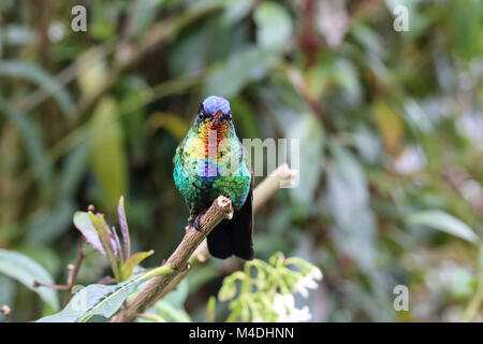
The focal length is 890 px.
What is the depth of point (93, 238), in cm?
47.5
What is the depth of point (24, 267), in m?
0.555
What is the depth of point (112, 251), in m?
0.472
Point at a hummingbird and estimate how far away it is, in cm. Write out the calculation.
Pixel: (216, 177)
Endpoints: (203, 102), (231, 255)
Span in pixels = √((231 - 203)² + (255 - 102)²) = 156 px
True span ≈ 7.3 cm
Distance from the camera = focal length · true span / span in pixels = 890 · 7.3 / 156 = 41.6 cm
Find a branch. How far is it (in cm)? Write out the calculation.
Pixel: (194, 245)
Endpoints: (111, 320), (284, 163)
Span in pixels = √((284 - 111)² + (320 - 163)²) = 234 px
True span ≈ 11.5 cm
Distance from the camera = focal length · true span / span in pixels = 890 · 11.5 / 234 = 43.7 cm
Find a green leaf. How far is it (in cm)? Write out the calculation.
Pixel: (101, 299)
Endpoints: (38, 321), (171, 268)
Span in pixels = √((171 - 38)² + (321 - 268)²) = 143 px
True span ≈ 6.8 cm
Distance from the camera = focal length · true span / span in pixels = 890 · 6.8 / 143 = 42.3 cm
